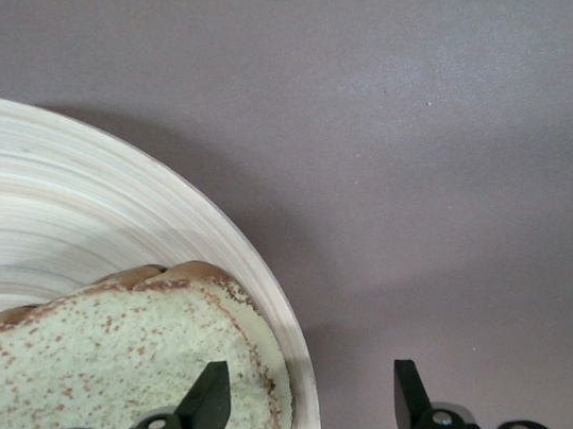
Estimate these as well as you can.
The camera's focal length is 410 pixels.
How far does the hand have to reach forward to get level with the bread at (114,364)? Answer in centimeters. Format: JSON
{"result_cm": 1.0}
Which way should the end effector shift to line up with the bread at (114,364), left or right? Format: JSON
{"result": "left"}
